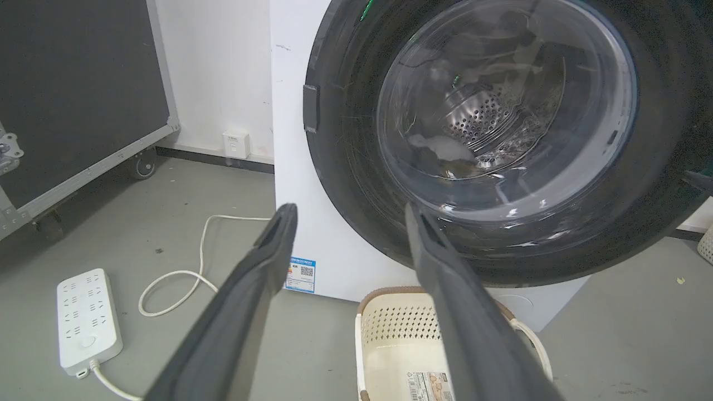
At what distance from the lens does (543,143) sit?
401 millimetres

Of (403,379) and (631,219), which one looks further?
(403,379)

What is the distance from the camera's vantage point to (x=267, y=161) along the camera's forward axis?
109.5 centimetres

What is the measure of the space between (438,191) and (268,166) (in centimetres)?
81.0

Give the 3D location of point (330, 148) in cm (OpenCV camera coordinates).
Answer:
(-3.4, -6.7, 39.9)

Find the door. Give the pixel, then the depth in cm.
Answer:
(345, 167), 41.3 cm

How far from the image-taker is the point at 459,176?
18.00 inches

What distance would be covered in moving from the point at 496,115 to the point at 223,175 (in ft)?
3.278

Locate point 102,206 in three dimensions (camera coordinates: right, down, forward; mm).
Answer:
(-811, 40, 857)

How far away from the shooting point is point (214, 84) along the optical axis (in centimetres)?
96.3

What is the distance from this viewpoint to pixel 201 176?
1.062 meters

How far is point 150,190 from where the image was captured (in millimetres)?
957

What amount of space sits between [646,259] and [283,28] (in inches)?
51.81

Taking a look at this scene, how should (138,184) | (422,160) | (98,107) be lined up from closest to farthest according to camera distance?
1. (422,160)
2. (98,107)
3. (138,184)

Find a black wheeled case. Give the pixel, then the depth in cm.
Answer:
(72, 84), 62.6 cm

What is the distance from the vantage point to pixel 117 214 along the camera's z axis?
0.839 meters

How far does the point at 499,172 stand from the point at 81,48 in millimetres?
978

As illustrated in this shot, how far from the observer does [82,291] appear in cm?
57.9

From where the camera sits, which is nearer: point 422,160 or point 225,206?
point 422,160
